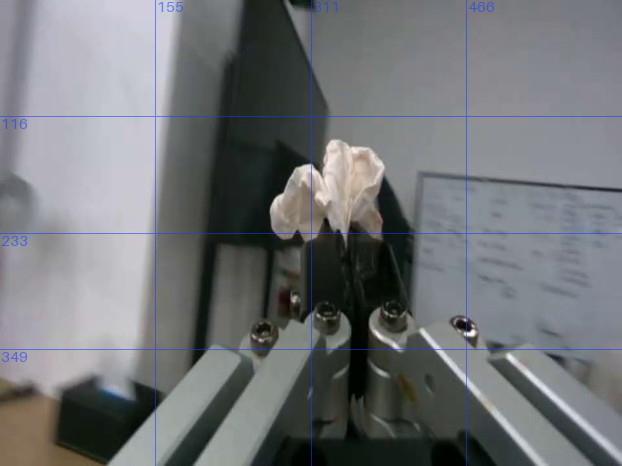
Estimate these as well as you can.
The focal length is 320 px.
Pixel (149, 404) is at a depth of 0.8 m.
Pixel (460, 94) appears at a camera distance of 2.6 m.
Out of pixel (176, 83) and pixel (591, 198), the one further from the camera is pixel (591, 198).
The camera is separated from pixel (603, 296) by 2.3 m.
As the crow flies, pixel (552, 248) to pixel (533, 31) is 1.3 m.
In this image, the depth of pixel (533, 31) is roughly 2.5 m.
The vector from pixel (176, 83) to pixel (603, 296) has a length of 3.0 m.
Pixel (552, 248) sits 2.3 m from the camera.
